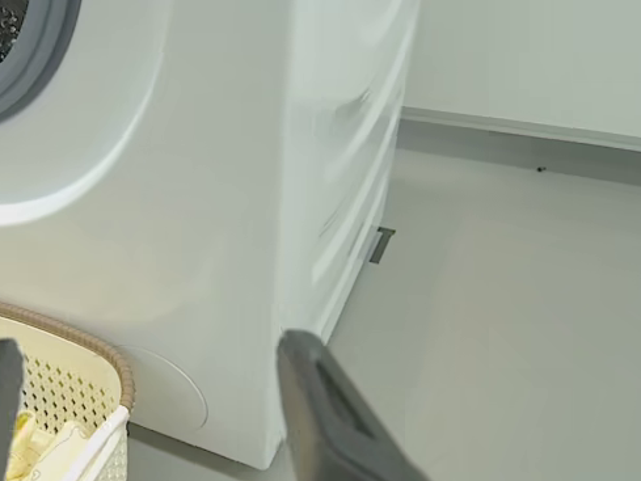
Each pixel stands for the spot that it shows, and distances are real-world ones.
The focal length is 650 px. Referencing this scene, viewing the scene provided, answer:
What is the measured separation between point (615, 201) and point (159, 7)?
0.813 m

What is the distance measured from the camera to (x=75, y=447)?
479 millimetres

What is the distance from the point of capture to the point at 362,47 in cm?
49.3

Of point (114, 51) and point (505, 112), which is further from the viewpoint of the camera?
point (505, 112)

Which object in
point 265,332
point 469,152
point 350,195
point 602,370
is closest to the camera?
point 265,332

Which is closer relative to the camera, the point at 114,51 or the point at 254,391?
the point at 114,51

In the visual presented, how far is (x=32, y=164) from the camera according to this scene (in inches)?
17.92

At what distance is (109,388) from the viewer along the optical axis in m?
0.509

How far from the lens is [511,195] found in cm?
100.8

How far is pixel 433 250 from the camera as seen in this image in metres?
0.893

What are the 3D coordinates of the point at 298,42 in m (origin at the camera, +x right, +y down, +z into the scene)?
(-0.012, -0.100, 0.344)

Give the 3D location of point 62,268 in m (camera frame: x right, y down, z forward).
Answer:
(-0.201, 0.022, 0.487)

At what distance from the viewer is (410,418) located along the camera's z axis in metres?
0.663

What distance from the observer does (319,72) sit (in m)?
0.397

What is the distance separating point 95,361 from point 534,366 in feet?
1.507

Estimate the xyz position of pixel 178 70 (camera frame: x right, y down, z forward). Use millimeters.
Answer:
(-78, -96, 362)

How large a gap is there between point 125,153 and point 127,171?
1.2 cm

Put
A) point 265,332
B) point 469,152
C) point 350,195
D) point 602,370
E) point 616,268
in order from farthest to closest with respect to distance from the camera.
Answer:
point 469,152 > point 616,268 > point 602,370 > point 350,195 > point 265,332

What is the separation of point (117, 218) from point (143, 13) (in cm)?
14.3

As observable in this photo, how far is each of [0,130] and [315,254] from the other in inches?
10.06

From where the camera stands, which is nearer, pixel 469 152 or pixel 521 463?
pixel 521 463

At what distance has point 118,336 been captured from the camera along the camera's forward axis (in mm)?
515

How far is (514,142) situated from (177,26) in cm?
85.8
